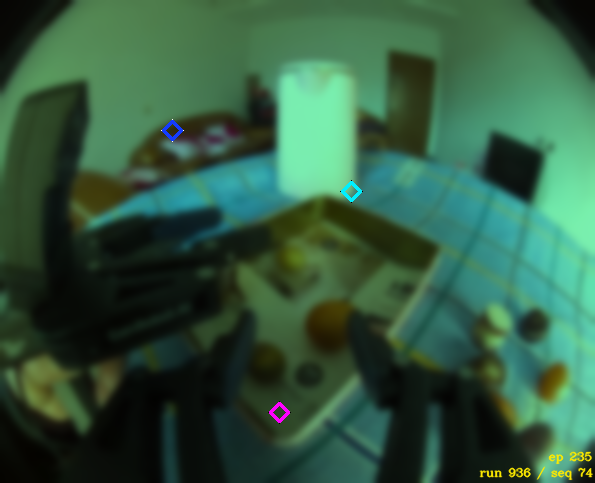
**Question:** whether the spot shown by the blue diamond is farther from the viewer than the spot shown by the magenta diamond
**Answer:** Yes

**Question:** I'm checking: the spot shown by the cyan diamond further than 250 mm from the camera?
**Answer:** Yes

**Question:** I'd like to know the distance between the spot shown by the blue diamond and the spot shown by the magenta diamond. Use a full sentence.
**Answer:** The actual distance between the spot shown by the blue diamond and the spot shown by the magenta diamond is close to 2796 mm.

